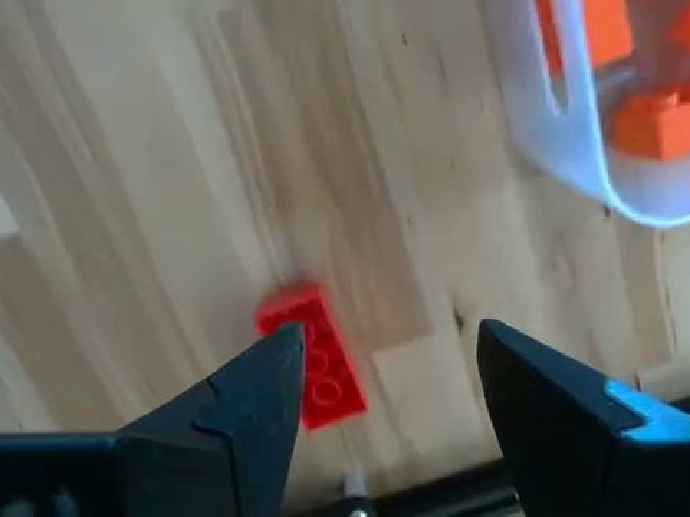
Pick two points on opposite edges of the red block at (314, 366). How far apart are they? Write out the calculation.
Real span ≈ 6.5 cm
Edges: (283, 292), (337, 419)
Apparent span = √((337 − 283)² + (419 − 292)²) = 138 px
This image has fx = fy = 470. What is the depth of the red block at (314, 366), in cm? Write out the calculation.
Depth = focal length × real span / apparent span = 470 × 6.5 / 138 = 22.1 cm
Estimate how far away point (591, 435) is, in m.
0.064
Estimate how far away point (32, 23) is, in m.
0.187
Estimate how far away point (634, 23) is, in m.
0.203
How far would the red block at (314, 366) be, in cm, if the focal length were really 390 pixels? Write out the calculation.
Depth = focal length × real span / apparent span = 390 × 6.5 / 138 = 18.4 cm
